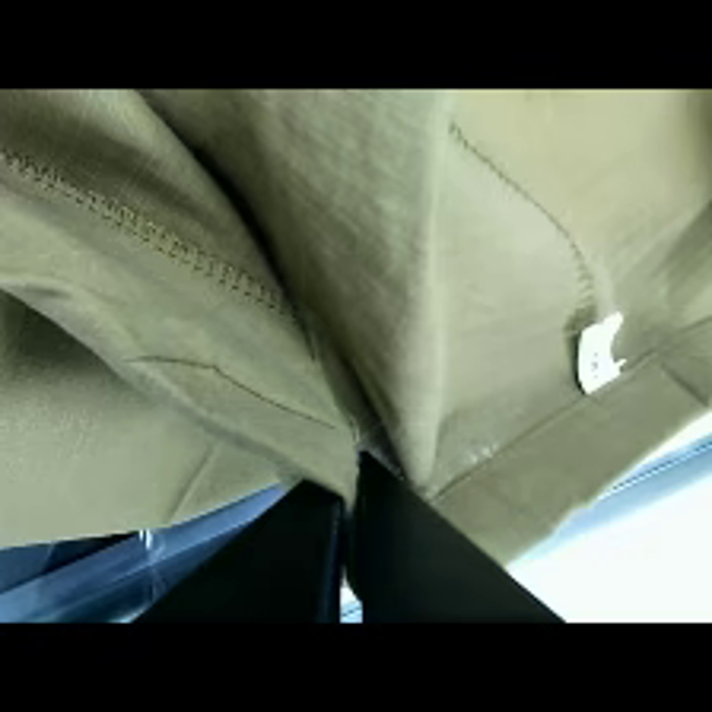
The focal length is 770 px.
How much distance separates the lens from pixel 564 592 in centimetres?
28.2

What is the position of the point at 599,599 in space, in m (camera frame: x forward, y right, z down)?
(0.287, 0.100, 0.087)

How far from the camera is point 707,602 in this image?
0.298 meters

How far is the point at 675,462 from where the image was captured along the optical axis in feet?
0.899

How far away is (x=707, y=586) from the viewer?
296mm

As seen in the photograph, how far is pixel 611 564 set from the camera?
0.929ft

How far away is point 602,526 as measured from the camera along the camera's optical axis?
277mm

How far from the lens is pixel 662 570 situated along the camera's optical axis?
0.289 m

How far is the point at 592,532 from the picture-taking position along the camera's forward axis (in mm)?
277

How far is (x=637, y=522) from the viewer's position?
0.918 feet

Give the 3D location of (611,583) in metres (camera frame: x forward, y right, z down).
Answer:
(0.286, 0.105, 0.081)
